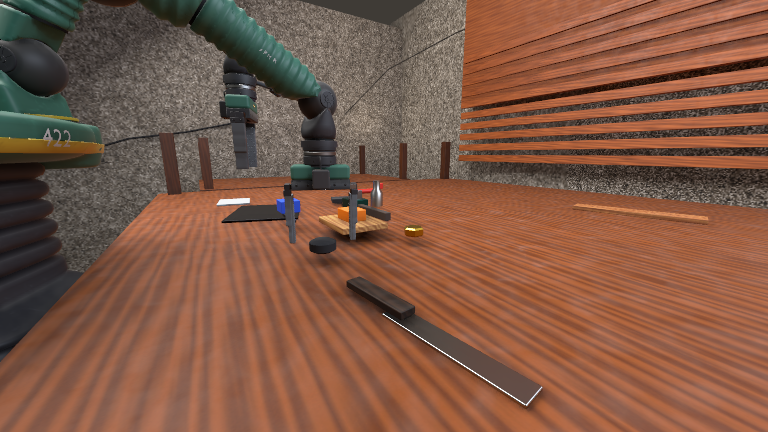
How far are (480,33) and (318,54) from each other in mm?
1640

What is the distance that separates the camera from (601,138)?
1952 mm

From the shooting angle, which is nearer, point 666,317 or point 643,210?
point 666,317

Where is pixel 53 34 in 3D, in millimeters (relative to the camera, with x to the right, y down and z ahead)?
(-666, -366, 592)

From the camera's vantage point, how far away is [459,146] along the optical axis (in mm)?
2783

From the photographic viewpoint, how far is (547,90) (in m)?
2.046

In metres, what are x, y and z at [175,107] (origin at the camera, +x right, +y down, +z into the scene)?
(-1.810, -0.942, 2.548)

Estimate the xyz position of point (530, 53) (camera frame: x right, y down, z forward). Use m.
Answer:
(1.057, -1.173, 2.119)

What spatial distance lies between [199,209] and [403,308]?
112.1 cm

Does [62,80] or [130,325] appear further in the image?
[62,80]

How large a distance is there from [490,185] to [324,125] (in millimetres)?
1827

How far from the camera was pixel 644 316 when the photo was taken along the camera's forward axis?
40.9 cm

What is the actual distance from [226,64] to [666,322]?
884 millimetres

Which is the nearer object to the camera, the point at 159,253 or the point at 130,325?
the point at 130,325

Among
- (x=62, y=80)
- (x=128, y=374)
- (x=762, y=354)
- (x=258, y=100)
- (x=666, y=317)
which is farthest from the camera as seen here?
(x=258, y=100)

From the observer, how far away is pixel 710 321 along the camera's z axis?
39.7 cm

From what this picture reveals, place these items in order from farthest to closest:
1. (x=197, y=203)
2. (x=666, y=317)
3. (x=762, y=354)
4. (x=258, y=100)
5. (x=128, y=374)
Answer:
(x=258, y=100)
(x=197, y=203)
(x=666, y=317)
(x=762, y=354)
(x=128, y=374)

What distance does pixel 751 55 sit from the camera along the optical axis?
4.248 feet

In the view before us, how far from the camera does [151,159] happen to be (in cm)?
252.4

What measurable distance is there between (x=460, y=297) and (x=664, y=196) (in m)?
1.986

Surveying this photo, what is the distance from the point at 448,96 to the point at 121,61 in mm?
2846

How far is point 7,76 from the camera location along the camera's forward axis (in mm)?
540

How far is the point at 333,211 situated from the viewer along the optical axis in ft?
3.783
